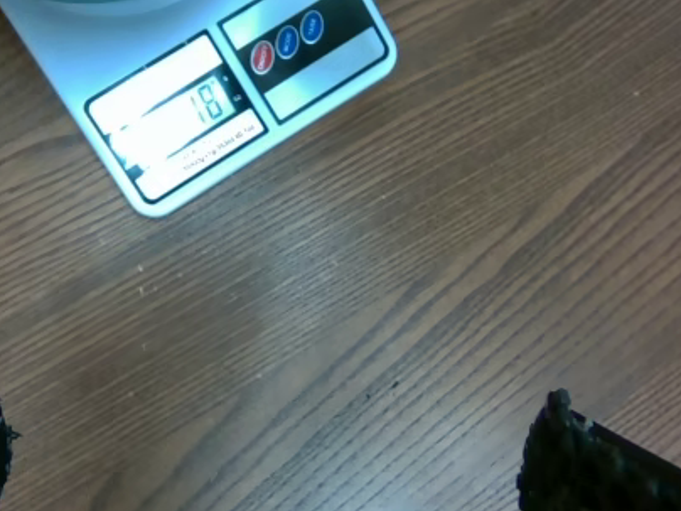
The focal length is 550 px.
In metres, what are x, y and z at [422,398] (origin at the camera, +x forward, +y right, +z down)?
(0.297, 0.042, 0.075)

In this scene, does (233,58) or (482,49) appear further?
(482,49)

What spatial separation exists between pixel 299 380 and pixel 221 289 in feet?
0.201

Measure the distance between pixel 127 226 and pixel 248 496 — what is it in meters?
0.149

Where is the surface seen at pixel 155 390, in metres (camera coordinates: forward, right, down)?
(0.265, -0.092, 0.067)

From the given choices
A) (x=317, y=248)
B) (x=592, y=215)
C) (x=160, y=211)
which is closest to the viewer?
(x=160, y=211)

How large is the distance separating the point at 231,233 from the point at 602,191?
0.206m

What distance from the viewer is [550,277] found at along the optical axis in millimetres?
313

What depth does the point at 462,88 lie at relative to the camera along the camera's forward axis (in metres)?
0.300

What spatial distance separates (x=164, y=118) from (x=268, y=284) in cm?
9.6

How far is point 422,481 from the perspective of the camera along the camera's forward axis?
297 mm

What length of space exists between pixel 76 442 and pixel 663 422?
31.6 cm

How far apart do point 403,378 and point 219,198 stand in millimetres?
134

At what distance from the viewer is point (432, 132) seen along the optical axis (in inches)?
11.65

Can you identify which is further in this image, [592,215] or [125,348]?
[592,215]

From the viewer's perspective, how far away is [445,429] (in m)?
0.300

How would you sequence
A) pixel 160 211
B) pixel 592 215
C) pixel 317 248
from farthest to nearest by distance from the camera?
pixel 592 215 > pixel 317 248 > pixel 160 211

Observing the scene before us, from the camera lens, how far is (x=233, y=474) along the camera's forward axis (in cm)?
27.4

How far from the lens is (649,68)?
32.5 centimetres

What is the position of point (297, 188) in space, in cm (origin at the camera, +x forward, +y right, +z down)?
(28.0, -2.3, -3.5)

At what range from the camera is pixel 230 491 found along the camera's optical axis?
27.4cm

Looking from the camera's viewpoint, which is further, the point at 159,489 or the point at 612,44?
the point at 612,44

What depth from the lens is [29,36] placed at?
0.749 ft
